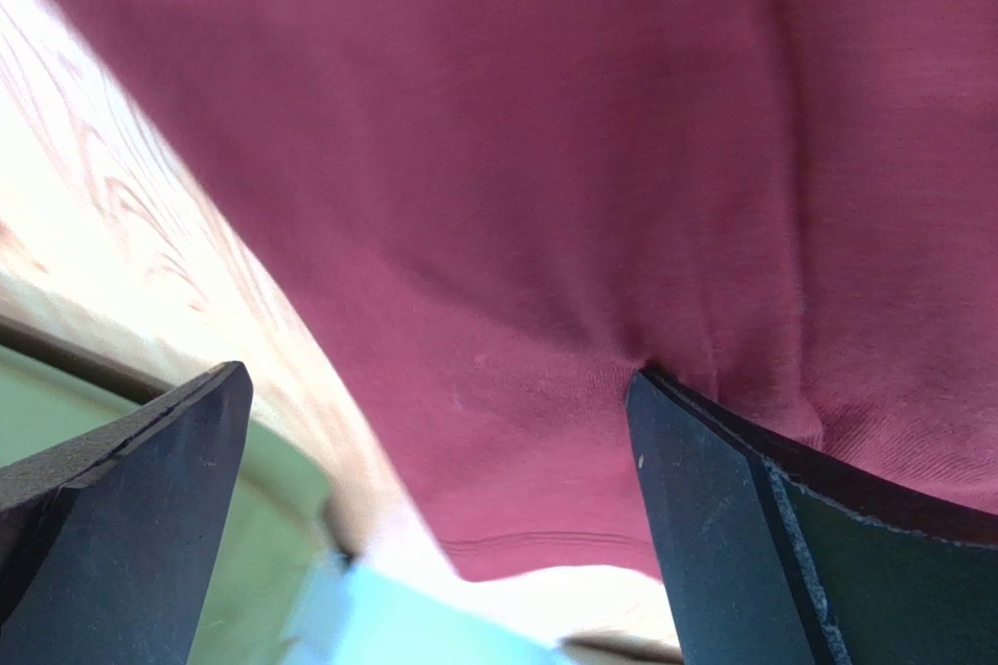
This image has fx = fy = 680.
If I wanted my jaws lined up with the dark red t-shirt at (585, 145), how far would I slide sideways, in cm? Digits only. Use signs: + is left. -2
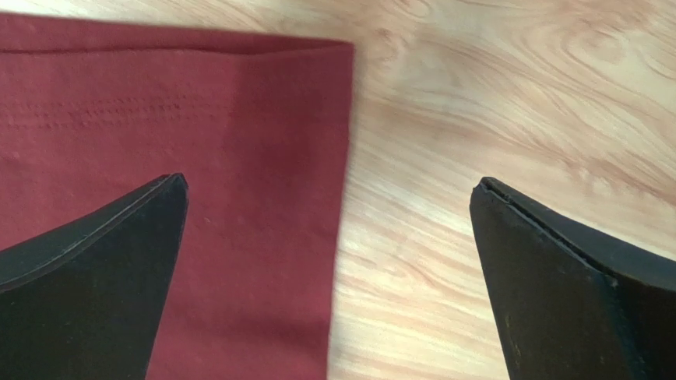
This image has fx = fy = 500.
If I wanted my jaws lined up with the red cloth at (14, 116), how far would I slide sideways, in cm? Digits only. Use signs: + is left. 11
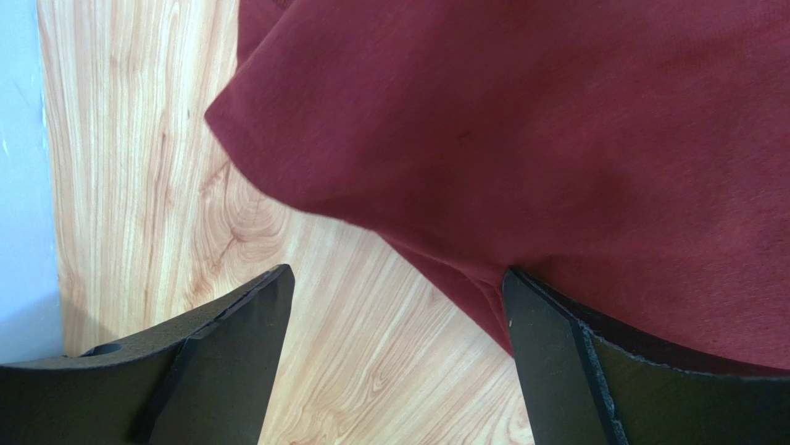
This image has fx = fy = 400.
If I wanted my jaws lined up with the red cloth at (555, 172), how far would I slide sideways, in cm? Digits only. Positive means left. -4
